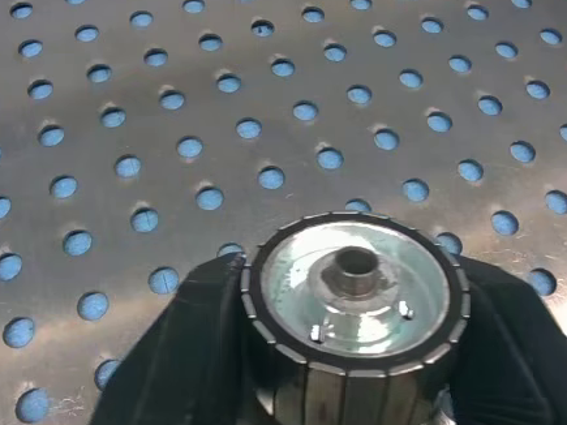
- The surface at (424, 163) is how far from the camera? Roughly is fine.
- Depth: 14 centimeters.
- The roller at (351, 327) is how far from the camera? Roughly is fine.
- Depth: 8 centimeters.
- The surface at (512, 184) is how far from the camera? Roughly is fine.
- Depth: 13 centimeters.
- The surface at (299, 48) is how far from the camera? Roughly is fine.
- Depth: 15 centimeters.
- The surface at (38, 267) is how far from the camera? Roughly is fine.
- Depth: 12 centimeters.
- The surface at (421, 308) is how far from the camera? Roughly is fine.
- Depth: 8 centimeters.
